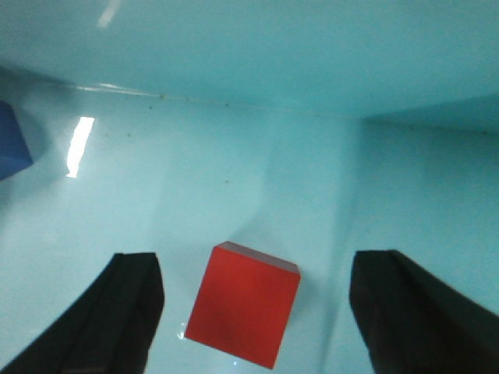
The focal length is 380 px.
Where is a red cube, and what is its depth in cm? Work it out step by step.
Pixel: (242, 305)
Opposite edges: (199, 287), (288, 318)
Size in pixels = √((288 - 199)² + (318 - 287)²) = 94 px
Actual size ≈ 3.7 cm
Distance = focal length · actual size / size in pixels = 380 · 3.7 / 94 = 15.0 cm
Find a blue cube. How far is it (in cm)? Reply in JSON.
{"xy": [12, 144], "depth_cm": 18.8}
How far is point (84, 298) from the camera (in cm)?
9.1
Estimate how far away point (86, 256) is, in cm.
19.3
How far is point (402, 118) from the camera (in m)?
0.186
